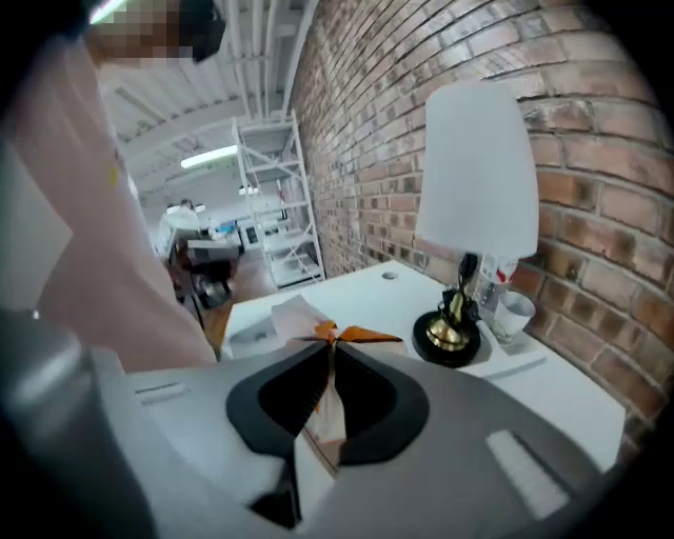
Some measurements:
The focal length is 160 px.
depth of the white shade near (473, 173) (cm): 10
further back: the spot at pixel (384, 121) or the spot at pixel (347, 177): spot at pixel (347, 177)
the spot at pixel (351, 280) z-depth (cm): 52
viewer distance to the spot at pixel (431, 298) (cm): 37
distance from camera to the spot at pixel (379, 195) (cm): 58
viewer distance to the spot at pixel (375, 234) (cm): 69
